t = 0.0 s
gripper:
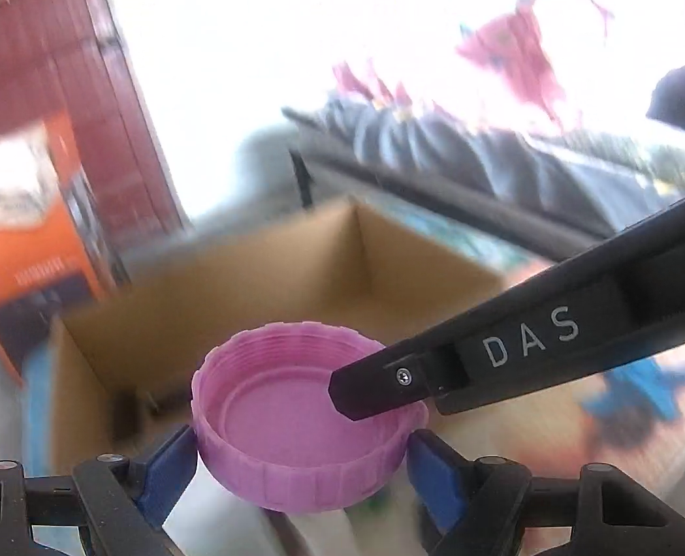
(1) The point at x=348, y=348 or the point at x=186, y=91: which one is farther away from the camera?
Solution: point at x=186, y=91
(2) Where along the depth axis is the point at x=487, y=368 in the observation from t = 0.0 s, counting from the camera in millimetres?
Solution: 91
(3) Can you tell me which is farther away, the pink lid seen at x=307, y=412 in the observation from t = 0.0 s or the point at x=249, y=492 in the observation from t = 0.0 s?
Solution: pink lid seen at x=307, y=412 in the observation from t = 0.0 s
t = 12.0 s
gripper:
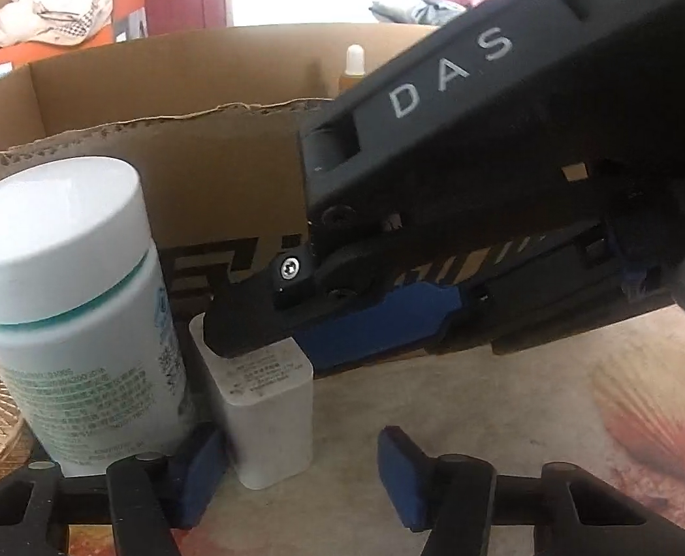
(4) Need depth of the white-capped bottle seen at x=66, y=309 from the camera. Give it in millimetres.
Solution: 85
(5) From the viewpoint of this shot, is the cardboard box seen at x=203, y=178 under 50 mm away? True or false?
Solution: False.
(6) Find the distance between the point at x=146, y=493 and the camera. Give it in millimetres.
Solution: 80
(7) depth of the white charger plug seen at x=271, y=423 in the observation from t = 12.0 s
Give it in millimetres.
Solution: 133
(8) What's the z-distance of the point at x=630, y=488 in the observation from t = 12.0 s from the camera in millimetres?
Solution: 153
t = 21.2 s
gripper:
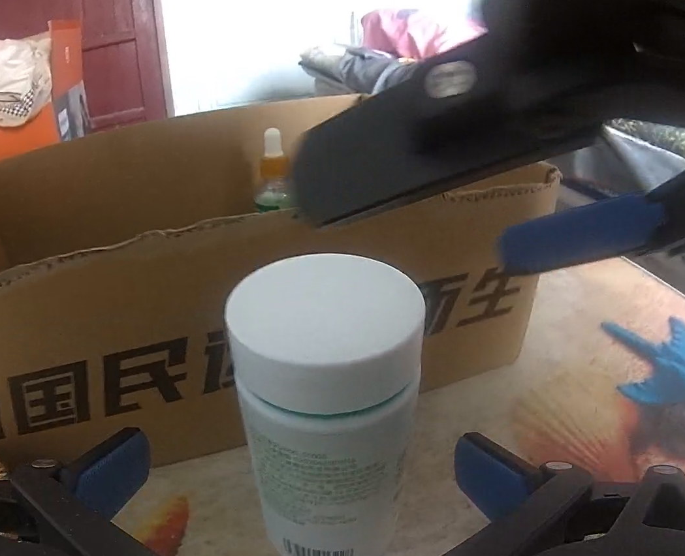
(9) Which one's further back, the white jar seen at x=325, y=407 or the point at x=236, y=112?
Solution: point at x=236, y=112
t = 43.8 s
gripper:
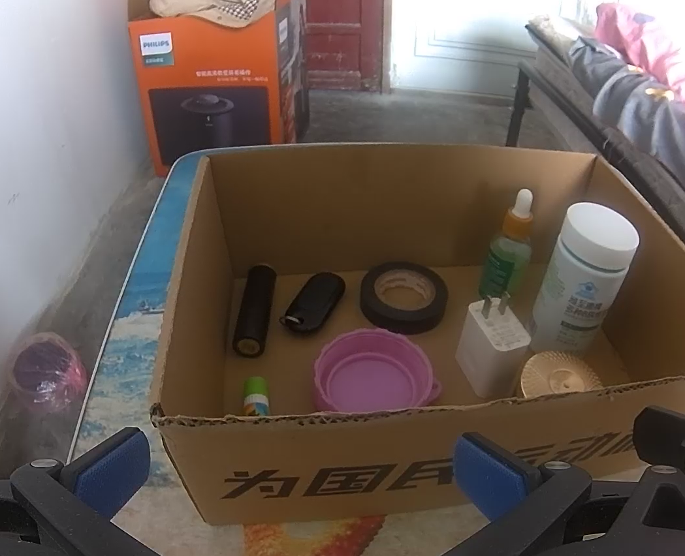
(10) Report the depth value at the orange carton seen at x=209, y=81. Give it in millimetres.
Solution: 1212
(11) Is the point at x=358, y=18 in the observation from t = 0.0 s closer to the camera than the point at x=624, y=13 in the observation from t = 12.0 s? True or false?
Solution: False.
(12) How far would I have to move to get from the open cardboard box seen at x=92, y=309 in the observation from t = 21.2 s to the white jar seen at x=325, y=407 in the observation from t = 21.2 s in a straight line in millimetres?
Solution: 90
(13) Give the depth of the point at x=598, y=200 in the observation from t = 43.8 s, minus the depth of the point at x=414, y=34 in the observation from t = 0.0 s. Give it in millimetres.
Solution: -1840
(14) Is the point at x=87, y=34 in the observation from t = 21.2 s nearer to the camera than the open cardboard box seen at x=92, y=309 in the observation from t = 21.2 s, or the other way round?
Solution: open cardboard box seen at x=92, y=309 in the observation from t = 21.2 s
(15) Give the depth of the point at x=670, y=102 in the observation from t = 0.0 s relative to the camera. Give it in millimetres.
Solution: 685
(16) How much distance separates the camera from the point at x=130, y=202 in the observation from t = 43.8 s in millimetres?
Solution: 1333
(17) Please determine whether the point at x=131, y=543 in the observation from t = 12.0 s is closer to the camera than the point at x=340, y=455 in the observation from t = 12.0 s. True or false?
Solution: True.
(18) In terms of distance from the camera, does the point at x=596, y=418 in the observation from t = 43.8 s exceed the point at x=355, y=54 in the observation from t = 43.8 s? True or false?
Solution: False.
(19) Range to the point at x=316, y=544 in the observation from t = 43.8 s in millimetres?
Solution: 227
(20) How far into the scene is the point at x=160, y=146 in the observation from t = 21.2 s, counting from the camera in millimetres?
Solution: 325
